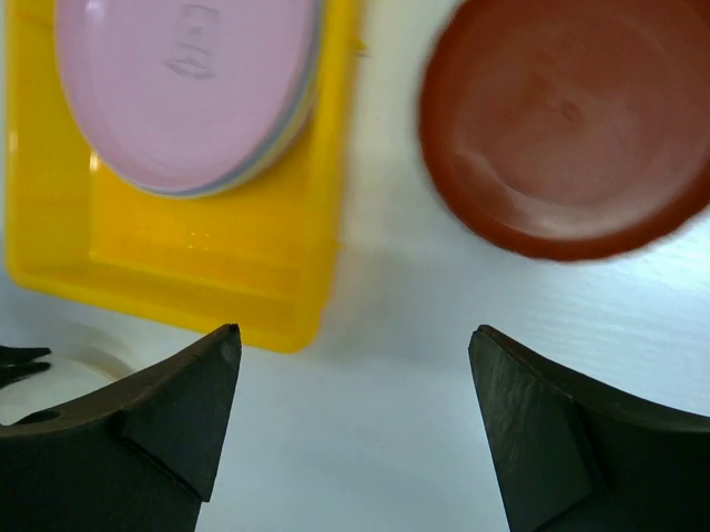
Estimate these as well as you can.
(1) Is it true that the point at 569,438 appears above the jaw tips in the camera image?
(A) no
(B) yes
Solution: (A)
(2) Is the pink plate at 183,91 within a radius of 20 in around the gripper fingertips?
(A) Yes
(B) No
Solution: (A)
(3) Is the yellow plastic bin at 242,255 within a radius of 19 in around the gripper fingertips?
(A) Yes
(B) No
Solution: (A)
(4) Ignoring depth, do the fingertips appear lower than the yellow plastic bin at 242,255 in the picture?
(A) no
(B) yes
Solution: (B)
